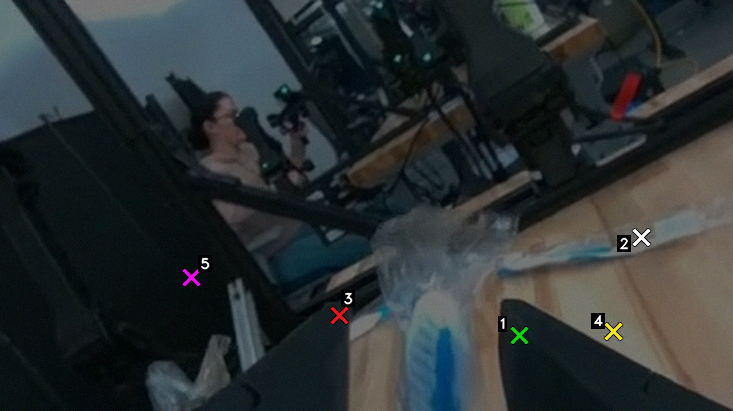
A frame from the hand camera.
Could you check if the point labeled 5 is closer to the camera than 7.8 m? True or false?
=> True
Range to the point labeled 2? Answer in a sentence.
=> In camera coordinates, the point labeled 2 has a depth of 0.446 m.
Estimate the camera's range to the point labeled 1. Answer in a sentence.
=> The distance between the lens and the point labeled 1 is 0.092 m.
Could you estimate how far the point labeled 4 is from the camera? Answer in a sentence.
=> In this image, the depth of the point labeled 4 is roughly 0.369 m.
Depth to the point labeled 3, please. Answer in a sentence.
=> The point labeled 3 appears at a camera distance of 0.099 m.
